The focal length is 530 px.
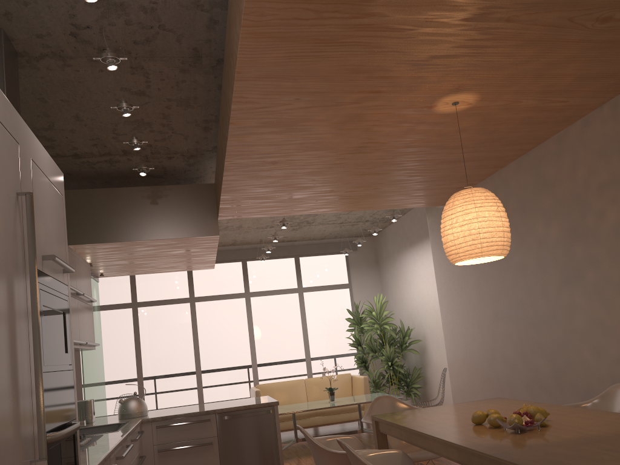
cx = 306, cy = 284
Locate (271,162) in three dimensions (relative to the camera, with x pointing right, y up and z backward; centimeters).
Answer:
(-27, 94, -414)

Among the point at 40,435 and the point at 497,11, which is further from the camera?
the point at 497,11

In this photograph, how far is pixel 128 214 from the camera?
550 cm

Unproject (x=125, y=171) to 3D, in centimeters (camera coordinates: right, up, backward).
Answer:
(-191, 119, -565)

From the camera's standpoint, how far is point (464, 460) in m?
2.54

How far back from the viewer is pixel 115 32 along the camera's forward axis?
10.8ft

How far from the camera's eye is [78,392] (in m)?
9.25

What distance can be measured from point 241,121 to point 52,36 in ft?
4.10

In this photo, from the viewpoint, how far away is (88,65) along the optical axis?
142 inches

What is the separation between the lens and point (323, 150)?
400 centimetres

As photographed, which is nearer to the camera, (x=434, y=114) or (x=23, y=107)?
(x=434, y=114)

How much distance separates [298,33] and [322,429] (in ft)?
23.4

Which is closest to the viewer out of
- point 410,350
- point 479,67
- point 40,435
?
point 40,435

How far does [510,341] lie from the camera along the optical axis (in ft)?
16.7

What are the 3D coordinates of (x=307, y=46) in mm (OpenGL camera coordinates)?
(9, 1155, -2599)

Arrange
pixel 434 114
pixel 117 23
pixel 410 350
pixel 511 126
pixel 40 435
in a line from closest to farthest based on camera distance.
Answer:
pixel 40 435, pixel 117 23, pixel 434 114, pixel 511 126, pixel 410 350

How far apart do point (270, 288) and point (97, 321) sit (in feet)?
12.3

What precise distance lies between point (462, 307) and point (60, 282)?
182 inches

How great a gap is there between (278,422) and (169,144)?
2.79 meters

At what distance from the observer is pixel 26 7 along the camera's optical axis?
118 inches

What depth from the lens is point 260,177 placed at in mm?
4466

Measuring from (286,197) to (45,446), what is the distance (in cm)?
376

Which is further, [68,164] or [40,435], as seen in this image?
[68,164]
